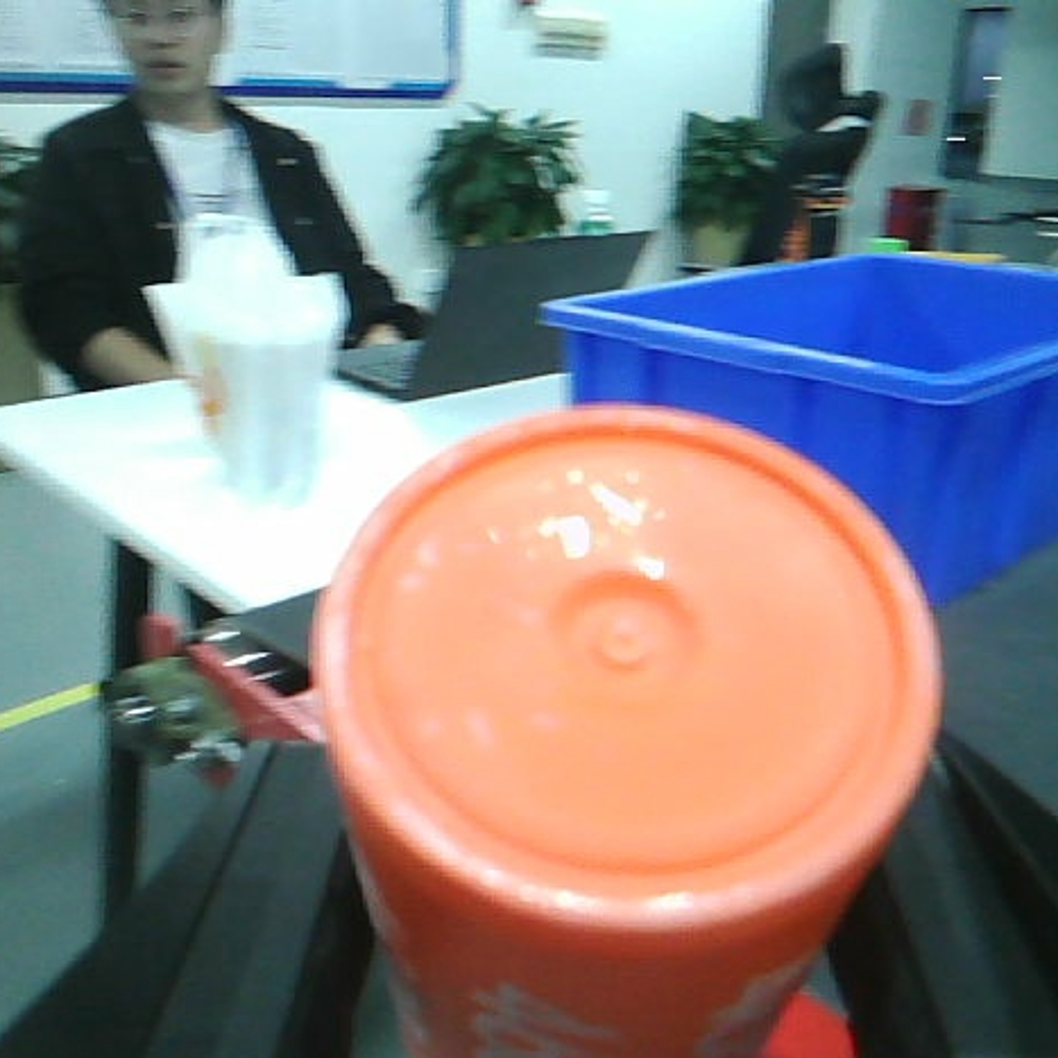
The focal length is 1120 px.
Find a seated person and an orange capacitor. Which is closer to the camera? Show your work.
Seated person: at (177, 205), depth ~ 211.0 cm
Orange capacitor: at (628, 680), depth ~ 8.3 cm
Compare the depths: 8.3 < 211.0
Closer: orange capacitor
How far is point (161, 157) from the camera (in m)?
2.10
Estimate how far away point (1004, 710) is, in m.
0.67
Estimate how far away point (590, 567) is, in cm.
8.5
